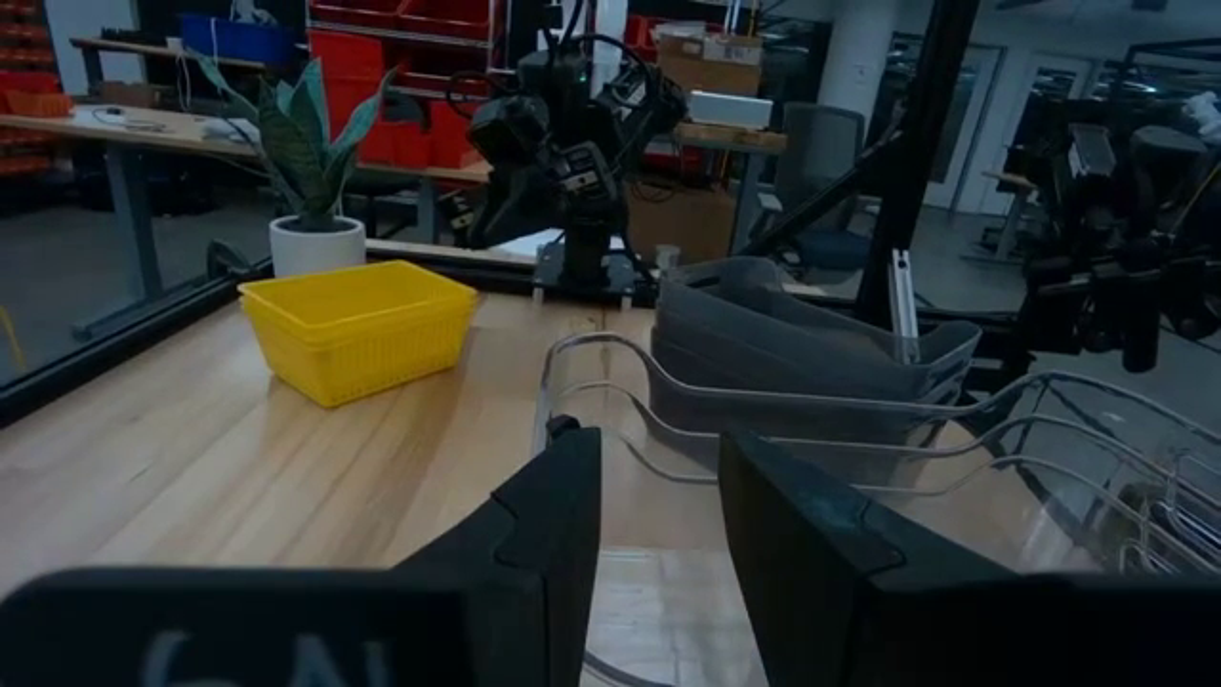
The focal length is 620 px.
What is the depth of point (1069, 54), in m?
4.44
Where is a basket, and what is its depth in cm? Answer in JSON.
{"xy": [363, 325], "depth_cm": 47.7}
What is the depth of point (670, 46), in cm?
248.8
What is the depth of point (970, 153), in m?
4.68
